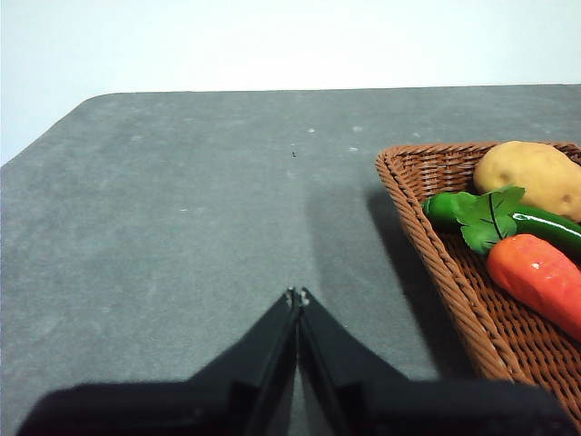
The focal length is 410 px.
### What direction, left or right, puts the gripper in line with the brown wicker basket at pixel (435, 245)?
right

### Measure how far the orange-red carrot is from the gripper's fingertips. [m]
0.191 m

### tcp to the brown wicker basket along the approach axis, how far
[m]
0.113 m

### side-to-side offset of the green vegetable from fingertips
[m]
right by 0.186 m

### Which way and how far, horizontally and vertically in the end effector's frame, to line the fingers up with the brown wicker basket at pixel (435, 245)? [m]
right by 0.083 m and down by 0.031 m

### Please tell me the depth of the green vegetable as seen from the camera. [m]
0.313 m

